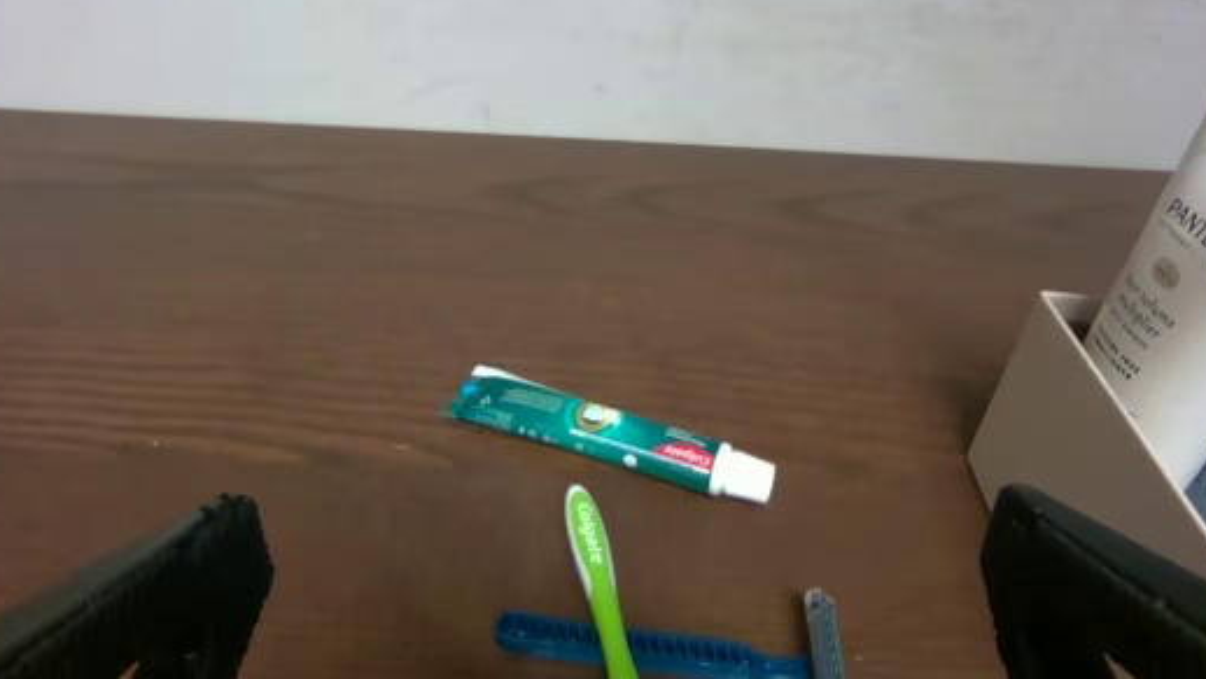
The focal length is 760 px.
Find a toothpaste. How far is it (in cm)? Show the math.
Location: (505, 402)
Edge pixels: (462, 389), (770, 482)
Size in pixels = sqrt((770 - 462)^2 + (482 - 389)^2) = 322 px
Actual size ≈ 14.0 cm
Depth = focal length * actual size / size in pixels = 760 * 14.0 / 322 = 33.0 cm
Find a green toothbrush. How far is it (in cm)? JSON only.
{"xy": [584, 519], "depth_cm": 27.8}
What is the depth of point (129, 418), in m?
0.33
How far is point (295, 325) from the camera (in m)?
0.39
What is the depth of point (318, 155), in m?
0.56
